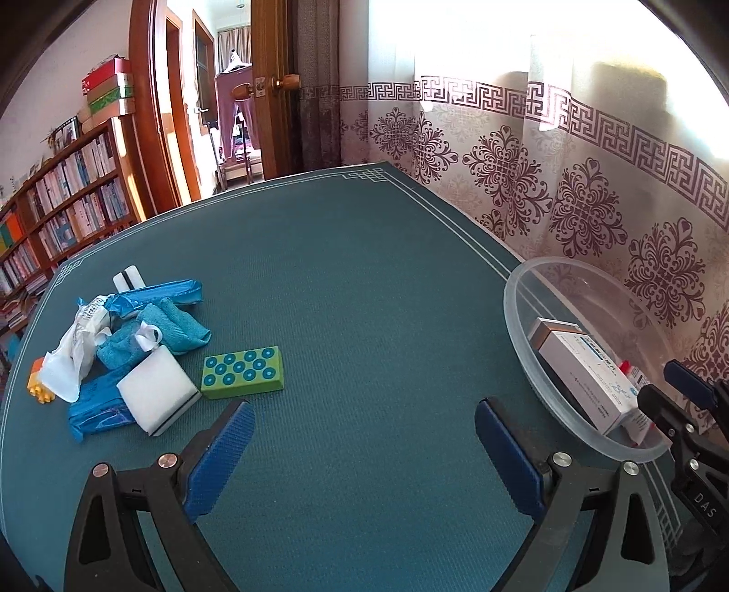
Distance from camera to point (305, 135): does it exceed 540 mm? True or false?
True
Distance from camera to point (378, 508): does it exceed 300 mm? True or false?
False
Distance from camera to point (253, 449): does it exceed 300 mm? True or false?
False
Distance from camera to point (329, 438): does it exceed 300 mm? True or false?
False
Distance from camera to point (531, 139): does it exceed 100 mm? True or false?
True
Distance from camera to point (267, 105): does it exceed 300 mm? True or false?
True
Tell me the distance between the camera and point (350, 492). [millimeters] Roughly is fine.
141 mm
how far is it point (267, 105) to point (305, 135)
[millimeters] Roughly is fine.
342 mm
